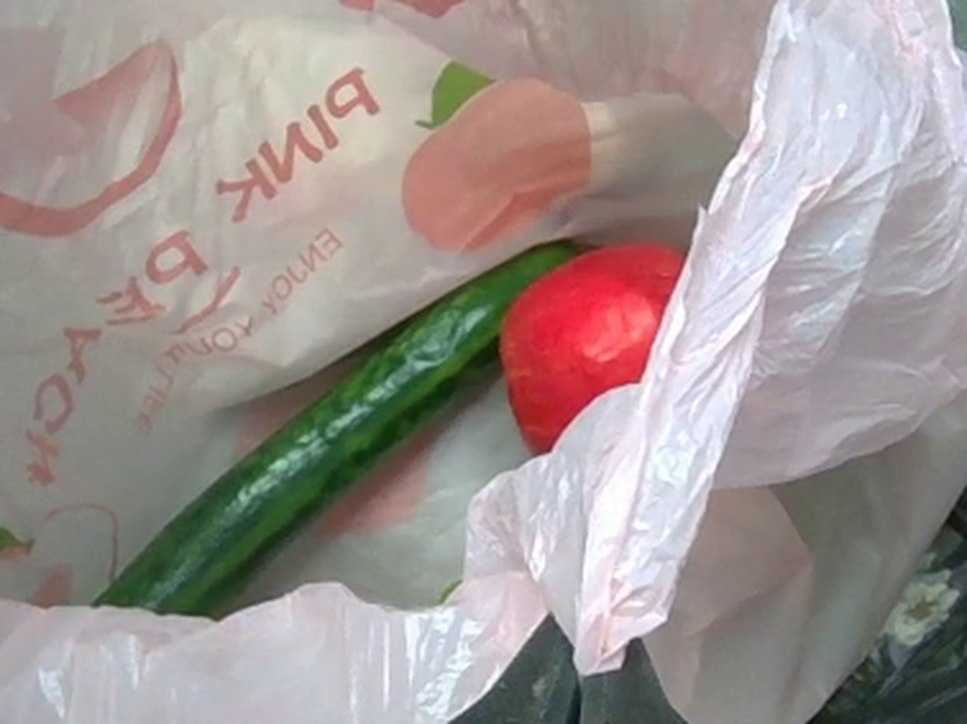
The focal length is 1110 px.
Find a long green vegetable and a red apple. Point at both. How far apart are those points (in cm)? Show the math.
Long green vegetable: pixel (313, 461), depth: about 35.6 cm
Red apple: pixel (584, 321), depth: about 34.6 cm
Gap across the image: about 9.8 cm
Depth gap = 35.6 - 34.6 = 1.0 cm
Straight-line distance = sqrt(gap across the image^2 + depth gap^2) = sqrt(9.8^2 + 1.0^2) = 9.9 cm
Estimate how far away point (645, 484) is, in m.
0.140
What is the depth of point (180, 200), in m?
0.301
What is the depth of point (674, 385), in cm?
14.9
